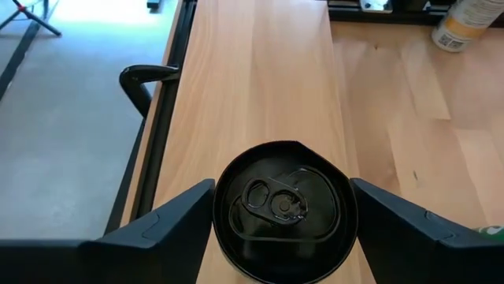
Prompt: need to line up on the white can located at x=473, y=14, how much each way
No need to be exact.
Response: 30 cm to the right; 11 cm up

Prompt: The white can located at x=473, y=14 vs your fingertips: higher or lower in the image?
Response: higher

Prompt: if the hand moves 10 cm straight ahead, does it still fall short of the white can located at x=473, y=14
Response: yes

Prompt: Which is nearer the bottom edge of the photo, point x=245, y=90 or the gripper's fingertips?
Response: the gripper's fingertips

